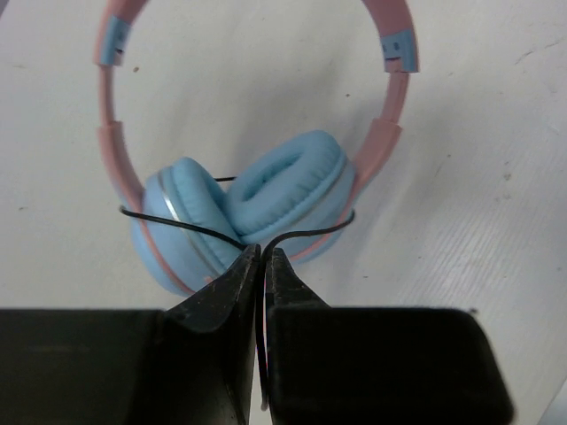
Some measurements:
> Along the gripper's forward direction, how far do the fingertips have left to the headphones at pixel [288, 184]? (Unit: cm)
7.0 centimetres
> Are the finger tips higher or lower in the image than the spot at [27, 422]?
higher
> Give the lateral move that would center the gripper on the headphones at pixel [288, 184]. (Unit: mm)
right: 12 millimetres
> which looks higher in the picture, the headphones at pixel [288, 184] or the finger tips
the headphones at pixel [288, 184]
